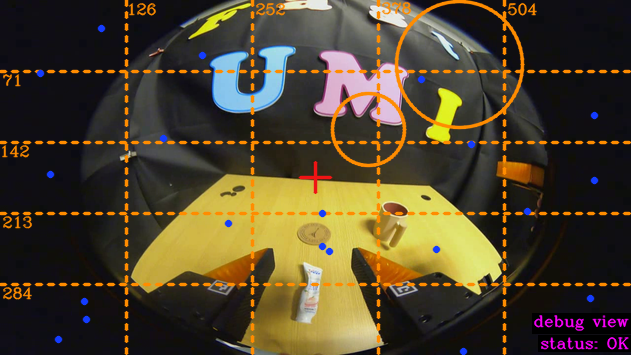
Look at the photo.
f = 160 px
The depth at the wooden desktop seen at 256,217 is 43.7 centimetres.
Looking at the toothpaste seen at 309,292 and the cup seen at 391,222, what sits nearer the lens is the toothpaste.
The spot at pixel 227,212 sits 43.2 centimetres from the camera.
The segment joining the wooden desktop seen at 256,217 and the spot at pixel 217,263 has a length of 20.5 centimetres.
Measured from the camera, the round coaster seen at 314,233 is 40.2 centimetres away.
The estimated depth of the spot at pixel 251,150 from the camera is 58.7 centimetres.
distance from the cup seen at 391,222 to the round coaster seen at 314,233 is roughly 20.4 centimetres
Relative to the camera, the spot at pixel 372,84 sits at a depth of 43.9 centimetres.
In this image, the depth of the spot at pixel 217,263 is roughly 26.1 centimetres.
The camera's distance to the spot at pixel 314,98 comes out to 47.1 centimetres.
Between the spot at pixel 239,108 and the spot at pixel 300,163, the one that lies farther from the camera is the spot at pixel 300,163.
